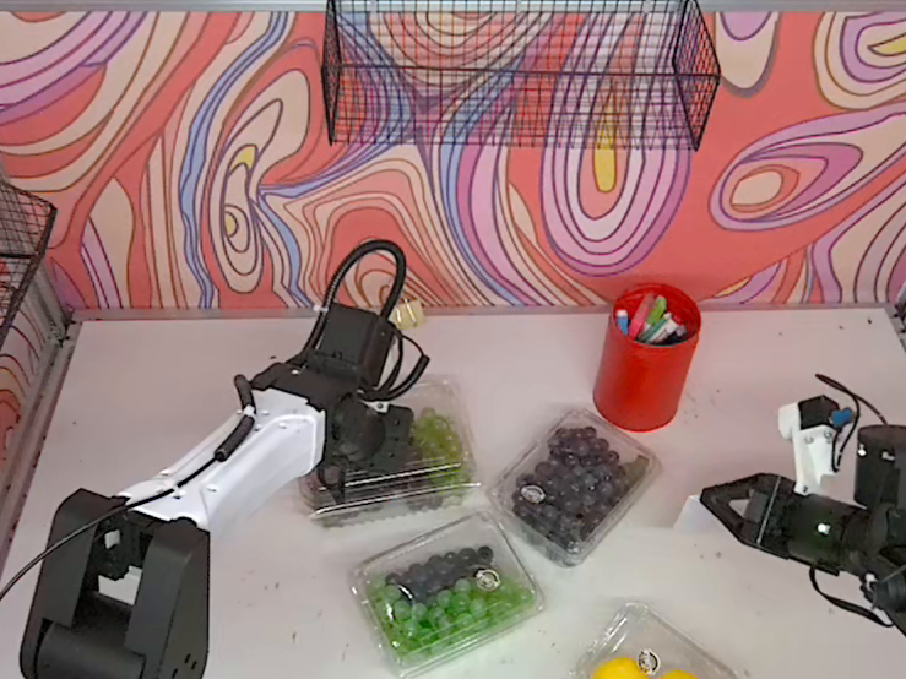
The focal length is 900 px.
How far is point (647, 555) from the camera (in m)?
0.99
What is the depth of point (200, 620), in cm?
53.8
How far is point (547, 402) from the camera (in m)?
1.12
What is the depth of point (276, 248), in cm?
119.1
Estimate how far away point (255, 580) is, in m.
0.97
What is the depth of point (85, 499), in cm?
53.4
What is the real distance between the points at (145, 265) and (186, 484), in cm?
72.3
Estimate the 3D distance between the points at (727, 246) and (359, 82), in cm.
52.5
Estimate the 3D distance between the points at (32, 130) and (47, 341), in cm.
32.3
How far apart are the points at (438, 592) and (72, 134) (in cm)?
67.7
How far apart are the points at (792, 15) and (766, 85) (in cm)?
8.6
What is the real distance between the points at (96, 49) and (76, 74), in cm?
3.9
